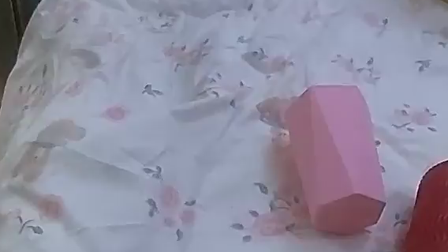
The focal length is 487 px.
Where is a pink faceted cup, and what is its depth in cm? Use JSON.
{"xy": [336, 170], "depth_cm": 32.0}
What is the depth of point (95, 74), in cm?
39.3
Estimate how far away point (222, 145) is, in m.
0.38
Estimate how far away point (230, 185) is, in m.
0.36
